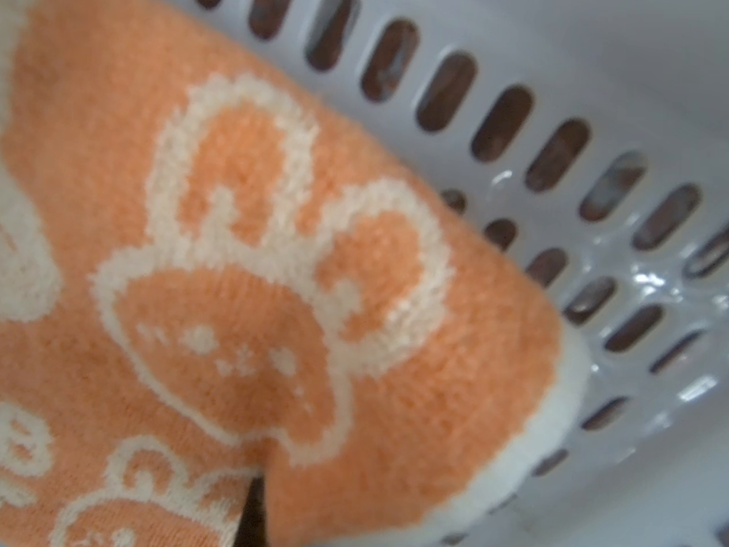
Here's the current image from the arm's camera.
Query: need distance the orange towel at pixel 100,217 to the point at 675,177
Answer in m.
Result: 0.091
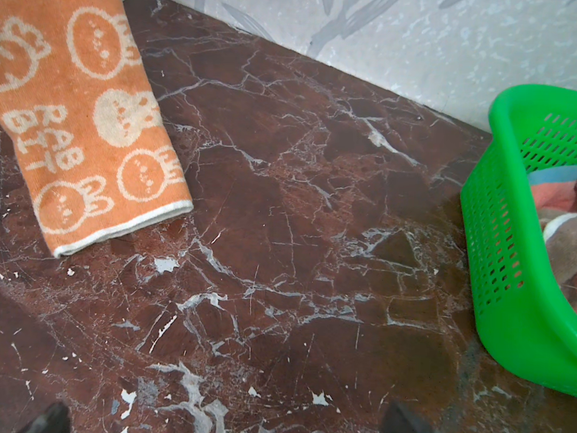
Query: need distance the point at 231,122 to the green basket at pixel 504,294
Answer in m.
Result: 0.296
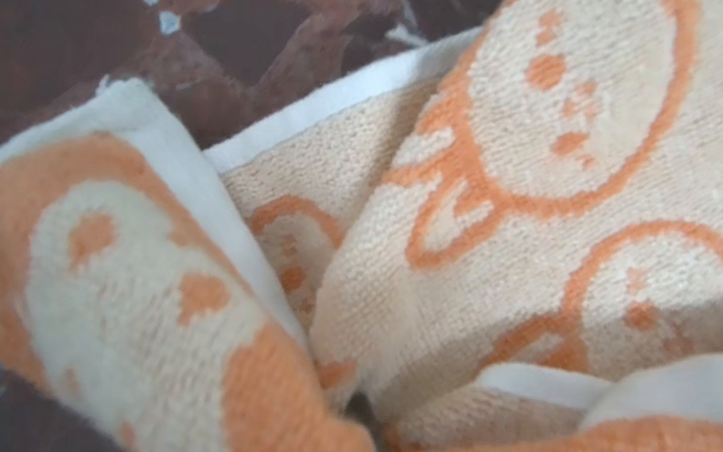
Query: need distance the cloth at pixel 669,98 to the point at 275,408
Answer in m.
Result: 0.096
